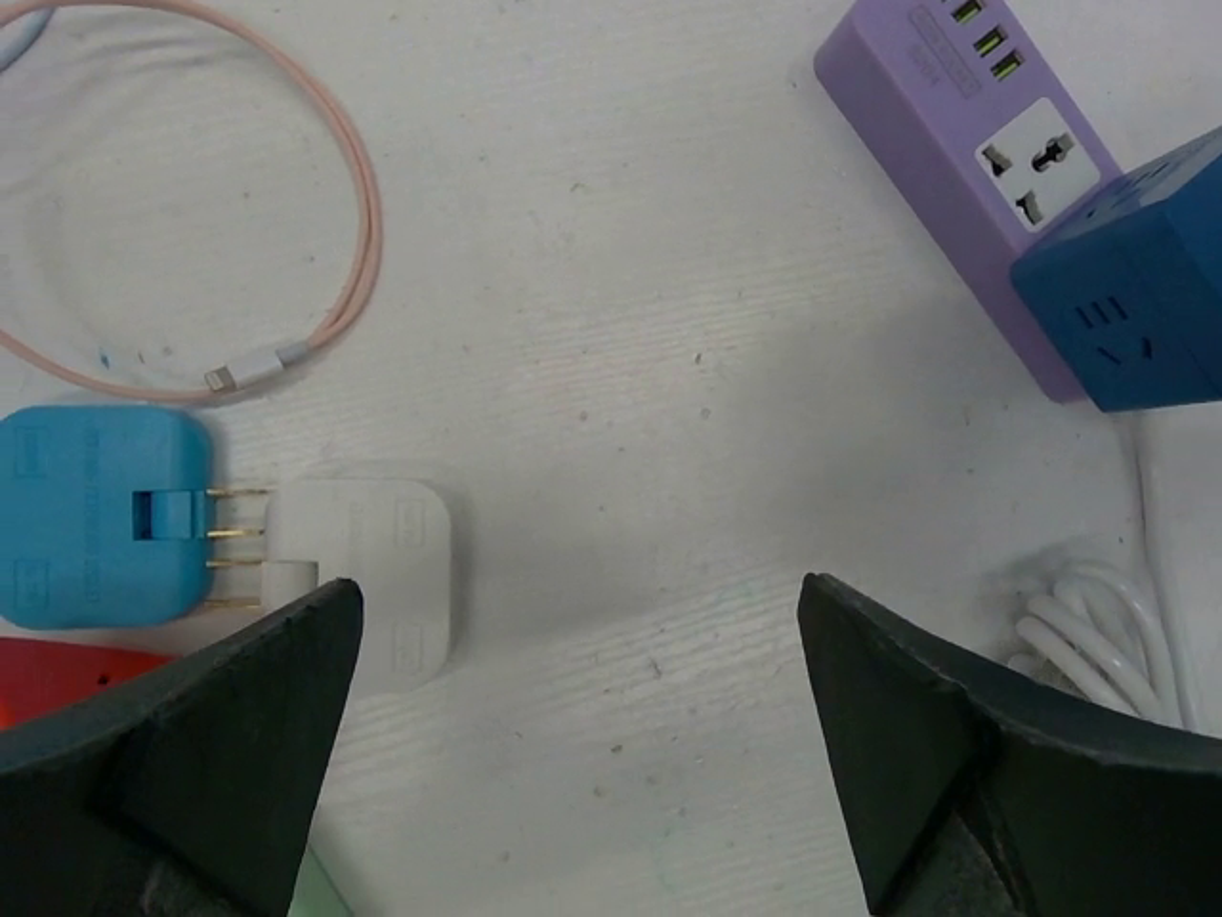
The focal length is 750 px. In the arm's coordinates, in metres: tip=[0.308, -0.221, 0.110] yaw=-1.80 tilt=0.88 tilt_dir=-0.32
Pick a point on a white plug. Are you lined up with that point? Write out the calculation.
White plug: at (375, 533)
Where the gripper would land if it went straight down: (559, 548)
Gap right in the picture: about -0.058 m
Gap up in the picture: about 0.005 m
Picture right, in the arm's axes = (cos(yaw), sin(yaw)) = (cos(-1.80), sin(-1.80)) = (-0.227, -0.974)
Picture up, in the arm's axes = (-sin(yaw), cos(yaw)) = (0.974, -0.227)
Move = gap right * picture right + gap up * picture up = -0.058 * (-0.227, -0.974) + 0.005 * (0.974, -0.227) = (0.018, 0.055) m
Target = tip + move = (0.308, -0.221) + (0.018, 0.055) = (0.326, -0.166) m
Length of the move = sqrt(0.018^2 + 0.055^2) = 0.058 m
Lined up (within 0.02 m)? 0.058 >= 0.02, so no
